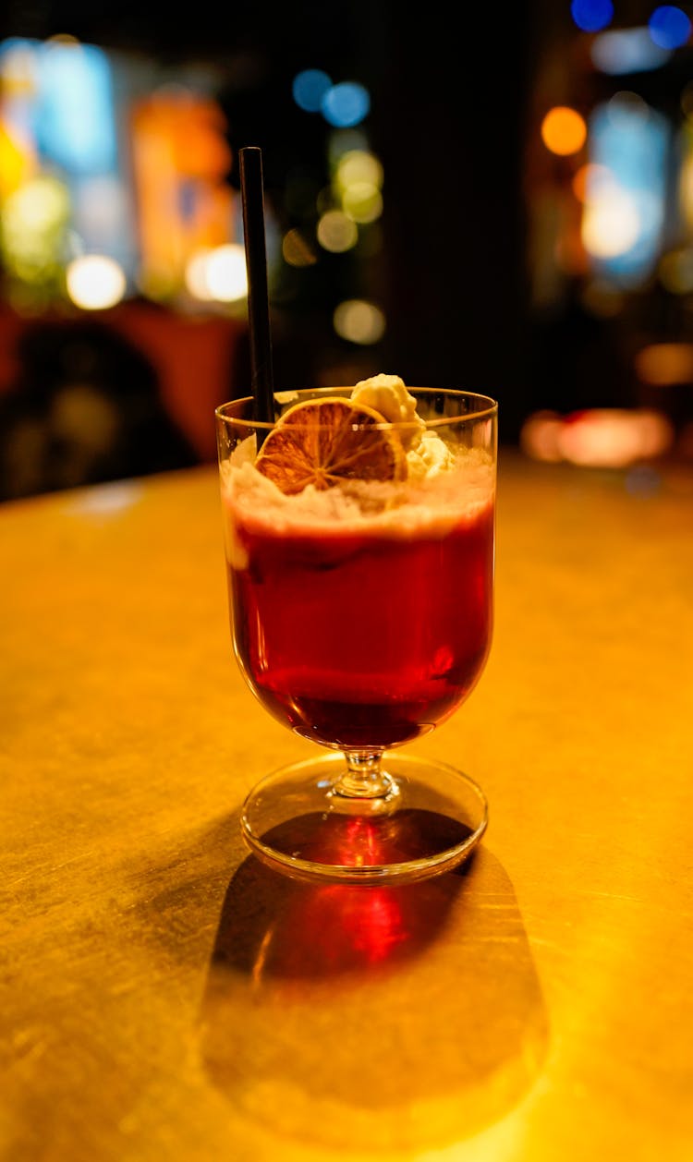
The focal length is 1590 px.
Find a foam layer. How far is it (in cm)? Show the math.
Position in the image: (356, 501)
Edges: (225, 508), (493, 496)
Size in the image = √((493 - 225)² + (508 - 496)²) = 268 px
Actual size ≈ 7.5 cm
Distance from the camera = focal length · actual size / size in the image = 1590 · 7.5 / 268 = 44.5 cm
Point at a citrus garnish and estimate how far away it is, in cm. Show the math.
Position in the image: (331, 446)
Edges: (260, 451), (401, 441)
Size in the image = √((401 - 260)² + (451 - 441)²) = 141 px
Actual size ≈ 3.9 cm
Distance from the camera = focal length · actual size / size in the image = 1590 · 3.9 / 141 = 44.0 cm
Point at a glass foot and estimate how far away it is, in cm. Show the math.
Position in the image: (364, 824)
Edges: (241, 824), (487, 819)
Size in the image = √((487 - 241)² + (824 - 819)²) = 246 px
Actual size ≈ 7.4 cm
Distance from the camera = focal length · actual size / size in the image = 1590 · 7.4 / 246 = 47.8 cm
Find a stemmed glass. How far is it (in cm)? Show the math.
Position in the image: (361, 624)
Edges: (351, 391), (361, 882)
Size in the image = √((361 - 351)² + (882 - 391)²) = 491 px
Actual size ≈ 14.2 cm
Distance from the camera = focal length · actual size / size in the image = 1590 · 14.2 / 491 = 46.0 cm
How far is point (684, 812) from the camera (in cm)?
47.8
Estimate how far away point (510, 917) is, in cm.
42.6
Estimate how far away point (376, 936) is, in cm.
42.0
